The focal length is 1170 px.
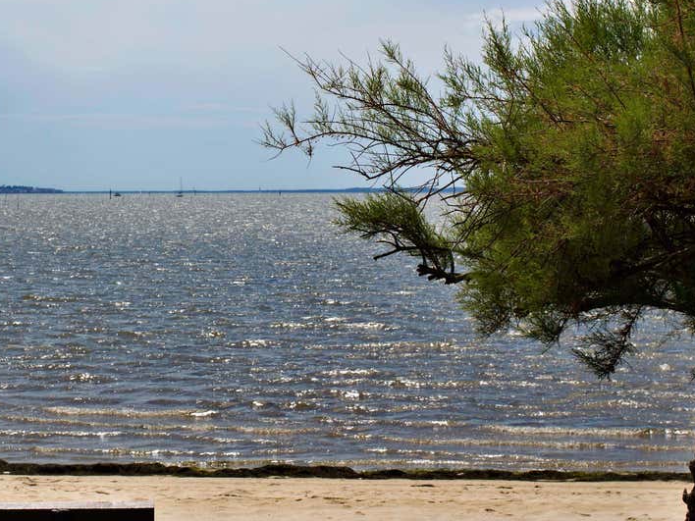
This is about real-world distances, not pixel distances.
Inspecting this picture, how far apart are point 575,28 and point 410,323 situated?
31.6 meters

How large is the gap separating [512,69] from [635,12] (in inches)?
24.6

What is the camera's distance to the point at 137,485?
1548cm

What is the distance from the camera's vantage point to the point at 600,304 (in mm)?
5194

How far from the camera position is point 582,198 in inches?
177

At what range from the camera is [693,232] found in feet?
16.1

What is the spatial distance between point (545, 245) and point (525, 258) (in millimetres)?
312

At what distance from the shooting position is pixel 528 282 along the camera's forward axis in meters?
4.89

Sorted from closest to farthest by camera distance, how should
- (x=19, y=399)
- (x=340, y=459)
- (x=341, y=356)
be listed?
(x=340, y=459) < (x=19, y=399) < (x=341, y=356)

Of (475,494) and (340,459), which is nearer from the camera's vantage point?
(475,494)

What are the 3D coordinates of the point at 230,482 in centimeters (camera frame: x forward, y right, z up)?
(1593, -161, -305)

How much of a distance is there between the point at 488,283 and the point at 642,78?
3.94 ft

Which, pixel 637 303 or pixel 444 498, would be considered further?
pixel 444 498

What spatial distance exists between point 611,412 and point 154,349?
13.0 meters

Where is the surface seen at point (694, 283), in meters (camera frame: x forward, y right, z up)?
(4.95, 1.46, -0.10)

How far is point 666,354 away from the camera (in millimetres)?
31032

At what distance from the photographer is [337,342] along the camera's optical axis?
32.3 metres

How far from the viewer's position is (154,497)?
14.2m

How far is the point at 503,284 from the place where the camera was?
17.5 ft

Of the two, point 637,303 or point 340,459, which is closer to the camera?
point 637,303

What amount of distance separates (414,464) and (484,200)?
1379 cm

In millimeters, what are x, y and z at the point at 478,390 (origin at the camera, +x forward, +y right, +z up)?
(25023, 2805, -2781)

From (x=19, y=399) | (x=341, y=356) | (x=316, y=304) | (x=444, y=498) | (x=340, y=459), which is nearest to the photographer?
(x=444, y=498)
